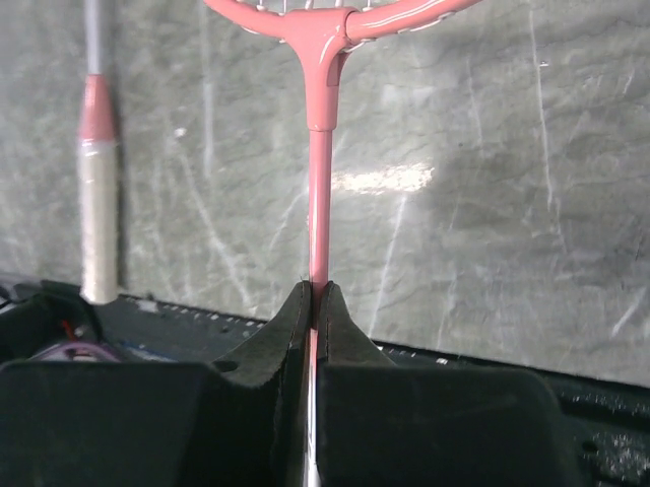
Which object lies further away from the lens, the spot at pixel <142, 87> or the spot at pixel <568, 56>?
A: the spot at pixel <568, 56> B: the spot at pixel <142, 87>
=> B: the spot at pixel <142, 87>
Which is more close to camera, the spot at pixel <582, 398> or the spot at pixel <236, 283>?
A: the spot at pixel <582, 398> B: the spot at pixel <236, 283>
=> A: the spot at pixel <582, 398>
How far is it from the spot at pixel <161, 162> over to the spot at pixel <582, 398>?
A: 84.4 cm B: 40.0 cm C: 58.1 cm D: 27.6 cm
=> D: 27.6 cm
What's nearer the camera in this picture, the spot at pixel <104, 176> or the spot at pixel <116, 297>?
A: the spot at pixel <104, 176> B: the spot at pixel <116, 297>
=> A: the spot at pixel <104, 176>
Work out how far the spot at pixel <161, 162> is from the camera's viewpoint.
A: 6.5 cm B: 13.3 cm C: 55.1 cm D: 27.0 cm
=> D: 27.0 cm
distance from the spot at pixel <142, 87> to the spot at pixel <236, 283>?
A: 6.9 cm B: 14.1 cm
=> B: 14.1 cm
